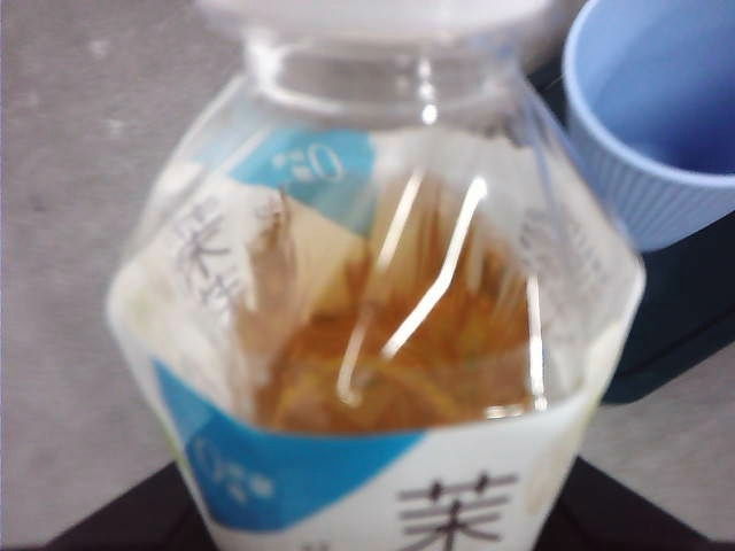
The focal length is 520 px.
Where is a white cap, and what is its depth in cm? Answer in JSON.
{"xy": [365, 20], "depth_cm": 28.9}
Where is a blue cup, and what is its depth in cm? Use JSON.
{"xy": [649, 63], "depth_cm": 20.5}
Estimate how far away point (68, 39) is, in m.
0.398
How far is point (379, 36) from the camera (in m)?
0.288
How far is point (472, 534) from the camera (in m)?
0.061
